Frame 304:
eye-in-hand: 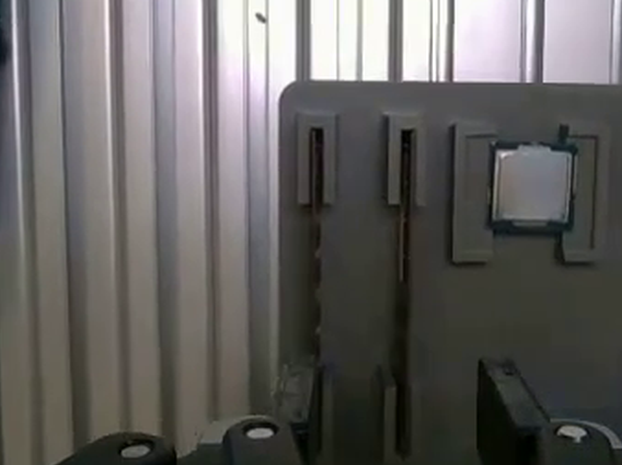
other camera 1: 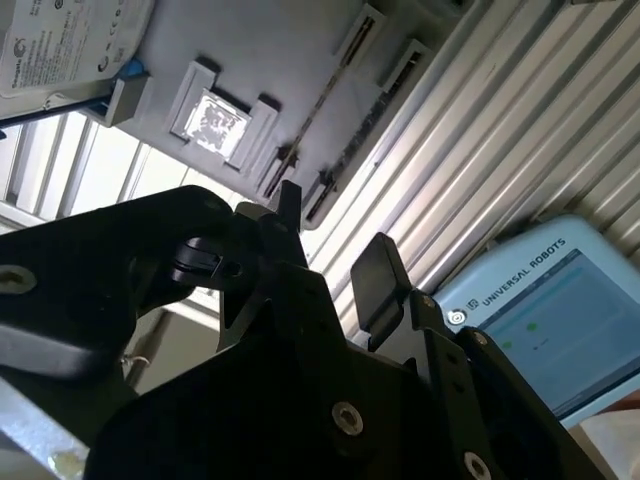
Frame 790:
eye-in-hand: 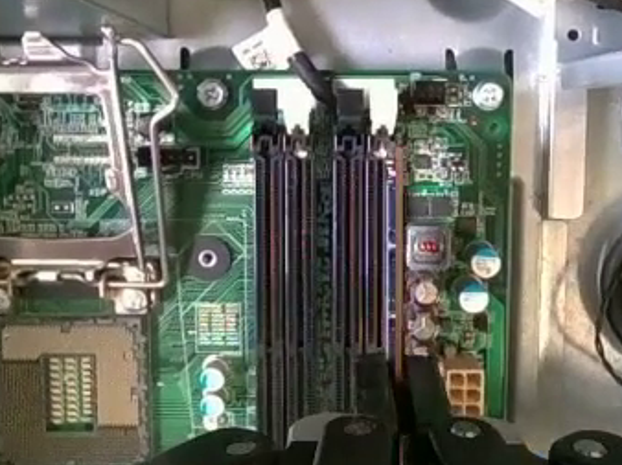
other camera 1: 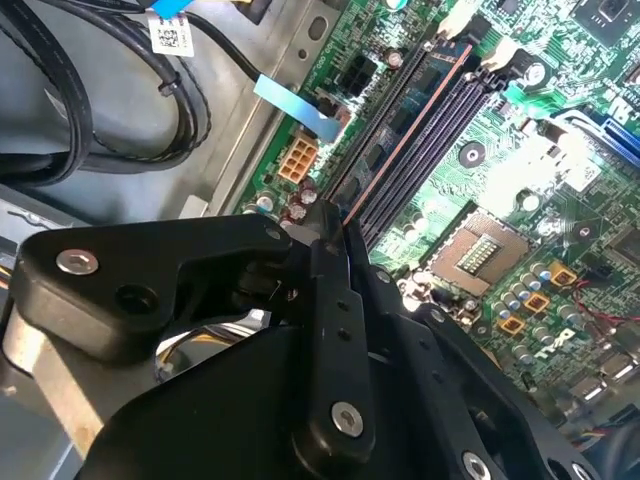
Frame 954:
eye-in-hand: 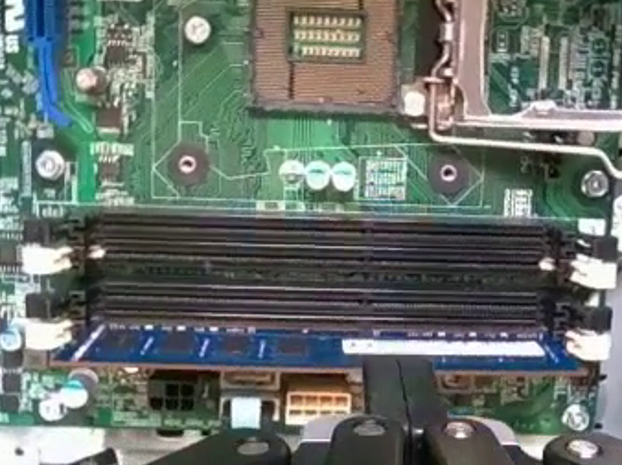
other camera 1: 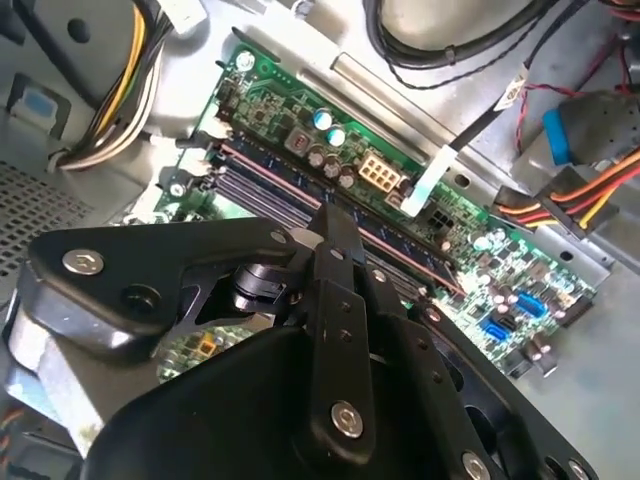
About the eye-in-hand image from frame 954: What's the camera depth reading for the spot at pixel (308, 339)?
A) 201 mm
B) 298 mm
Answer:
A
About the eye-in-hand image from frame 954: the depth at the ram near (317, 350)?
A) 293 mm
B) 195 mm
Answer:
B
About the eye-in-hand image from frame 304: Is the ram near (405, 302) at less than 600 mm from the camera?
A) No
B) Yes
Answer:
B
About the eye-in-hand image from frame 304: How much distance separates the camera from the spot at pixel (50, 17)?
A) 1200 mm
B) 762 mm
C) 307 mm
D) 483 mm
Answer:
C
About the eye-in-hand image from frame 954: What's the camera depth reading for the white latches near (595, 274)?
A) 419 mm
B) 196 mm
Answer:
B
